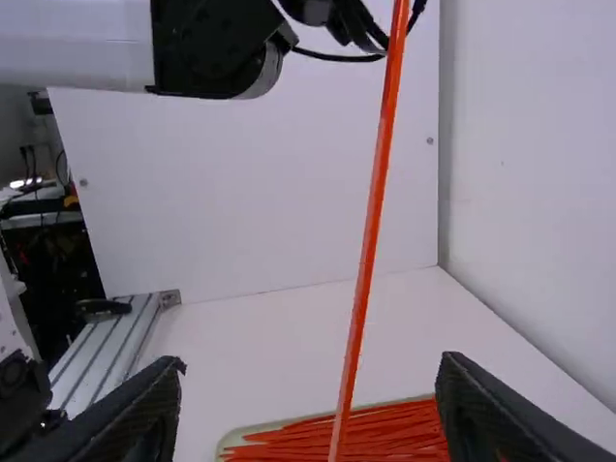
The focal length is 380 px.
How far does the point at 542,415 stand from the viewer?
0.062 metres

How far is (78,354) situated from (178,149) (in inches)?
16.52

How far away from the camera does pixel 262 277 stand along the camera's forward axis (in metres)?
0.878

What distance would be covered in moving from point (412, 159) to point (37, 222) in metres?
1.555

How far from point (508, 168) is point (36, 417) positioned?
0.755 metres

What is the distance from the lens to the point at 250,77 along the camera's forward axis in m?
0.216

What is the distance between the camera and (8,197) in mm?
1620

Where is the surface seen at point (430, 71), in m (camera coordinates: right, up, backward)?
(0.259, 0.339, -0.803)

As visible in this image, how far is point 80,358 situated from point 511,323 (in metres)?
0.775

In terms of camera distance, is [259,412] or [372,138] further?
[372,138]

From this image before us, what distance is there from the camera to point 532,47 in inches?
23.08

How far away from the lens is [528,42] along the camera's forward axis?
0.592m

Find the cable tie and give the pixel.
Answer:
(371, 242)

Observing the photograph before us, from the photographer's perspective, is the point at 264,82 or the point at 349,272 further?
the point at 349,272

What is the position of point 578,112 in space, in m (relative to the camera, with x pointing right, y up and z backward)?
(0.371, 0.162, -0.517)

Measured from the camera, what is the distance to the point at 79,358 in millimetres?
637

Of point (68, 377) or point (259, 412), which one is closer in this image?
point (259, 412)

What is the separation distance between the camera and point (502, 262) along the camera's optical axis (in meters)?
0.722
